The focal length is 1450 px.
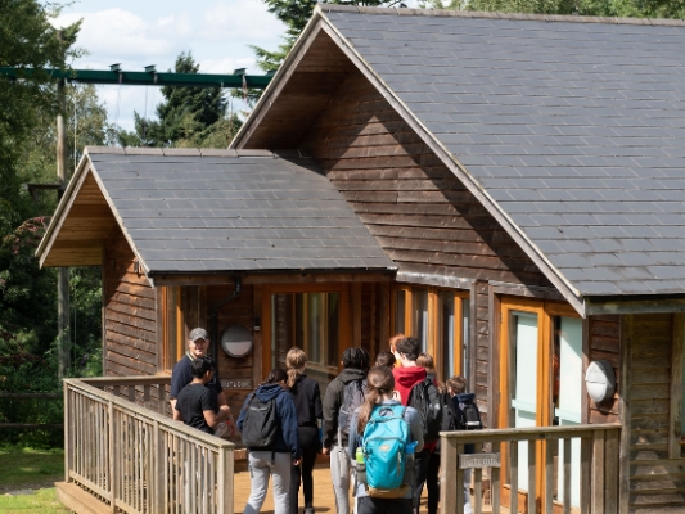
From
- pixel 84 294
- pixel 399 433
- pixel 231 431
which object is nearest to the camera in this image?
pixel 399 433

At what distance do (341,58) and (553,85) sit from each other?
2.51 meters

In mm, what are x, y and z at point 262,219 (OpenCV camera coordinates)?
(-847, -403, 15380)

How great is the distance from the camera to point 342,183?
1639cm

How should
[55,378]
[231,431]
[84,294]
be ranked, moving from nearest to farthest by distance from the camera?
[231,431] → [55,378] → [84,294]

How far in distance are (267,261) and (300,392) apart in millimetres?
3405

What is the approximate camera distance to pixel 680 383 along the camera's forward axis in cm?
1131

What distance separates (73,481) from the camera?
14.8 m

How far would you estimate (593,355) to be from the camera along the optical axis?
11560mm

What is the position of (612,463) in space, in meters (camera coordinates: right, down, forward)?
(2.07, 1.58, 11.06)

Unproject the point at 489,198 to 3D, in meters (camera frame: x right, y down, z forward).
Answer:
(1.16, -0.46, 11.47)

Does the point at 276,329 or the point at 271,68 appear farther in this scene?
the point at 271,68

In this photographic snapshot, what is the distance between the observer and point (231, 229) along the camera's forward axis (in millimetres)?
14952

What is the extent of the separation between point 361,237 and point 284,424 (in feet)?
16.0

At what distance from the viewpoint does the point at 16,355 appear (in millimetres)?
29098

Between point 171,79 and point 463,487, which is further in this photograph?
point 171,79

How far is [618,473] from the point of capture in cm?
1114

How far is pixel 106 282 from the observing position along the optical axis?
63.1 feet

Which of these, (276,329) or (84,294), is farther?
(84,294)

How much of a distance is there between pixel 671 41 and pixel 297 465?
7.51 metres

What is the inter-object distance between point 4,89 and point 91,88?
36.5 meters

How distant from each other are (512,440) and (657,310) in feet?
4.61

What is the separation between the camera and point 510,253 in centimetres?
1262
